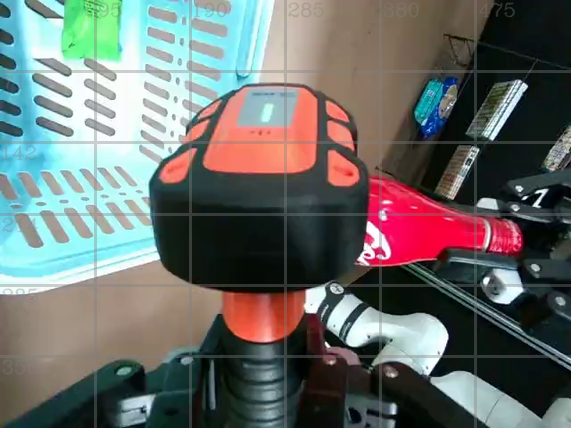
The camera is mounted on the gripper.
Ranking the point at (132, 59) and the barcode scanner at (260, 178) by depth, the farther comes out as the point at (132, 59).
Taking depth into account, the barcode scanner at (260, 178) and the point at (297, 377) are 7.9 cm apart.
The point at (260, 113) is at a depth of 12.8 cm.
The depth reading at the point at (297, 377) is 12.9 cm.
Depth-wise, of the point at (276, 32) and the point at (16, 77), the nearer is the point at (16, 77).
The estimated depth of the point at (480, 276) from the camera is 22.3 cm.
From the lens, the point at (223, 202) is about 8.9 cm away.
